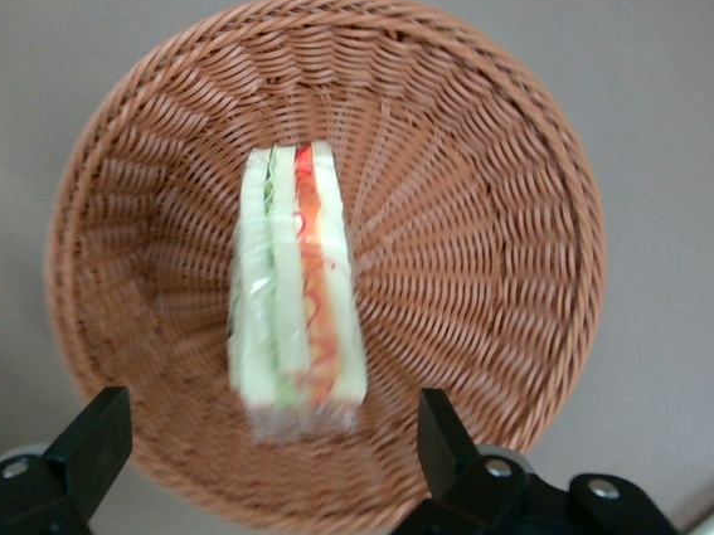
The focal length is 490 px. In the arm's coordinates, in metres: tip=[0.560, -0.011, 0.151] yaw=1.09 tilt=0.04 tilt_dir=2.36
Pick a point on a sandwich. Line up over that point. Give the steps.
Sandwich: pixel (292, 296)
Where the gripper would land: (280, 374)
Error right in the image ≈ 0.004 m
Error up in the image ≈ 0.023 m
Image right, in the arm's axes = (cos(yaw), sin(yaw)) = (cos(1.09), sin(1.09)) = (0.462, 0.887)
Image up, in the arm's axes = (-sin(yaw), cos(yaw)) = (-0.887, 0.462)
Move = error right × image right + error up × image up = 0.004 × (0.462, 0.887) + 0.023 × (-0.887, 0.462) = (-0.019, 0.014) m
New position = tip + move = (0.560, -0.011) + (-0.019, 0.014) = (0.541, 0.003) m
Distance to move = √((-0.019)² + 0.014²) = 0.024 m
Lined up before moving (within 0.02 m)? 0.024 ≥ 0.02, so no
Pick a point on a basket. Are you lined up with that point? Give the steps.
Basket: pixel (475, 246)
Where the gripper would land: (280, 374)
Error right in the image ≈ 0.113 m
Error up in the image ≈ 0.030 m
Image right, in the arm's axes = (cos(yaw), sin(yaw)) = (cos(1.09), sin(1.09)) = (0.462, 0.887)
Image up, in the arm's axes = (-sin(yaw), cos(yaw)) = (-0.887, 0.462)
Move = error right × image right + error up × image up = 0.113 × (0.462, 0.887) + 0.030 × (-0.887, 0.462) = (0.026, 0.114) m
New position = tip + move = (0.560, -0.011) + (0.026, 0.114) = (0.586, 0.103) m
Distance to move = √(0.026² + 0.114²) = 0.117 m
Lined up (within 0.02 m)? 0.117 ≥ 0.02, so no
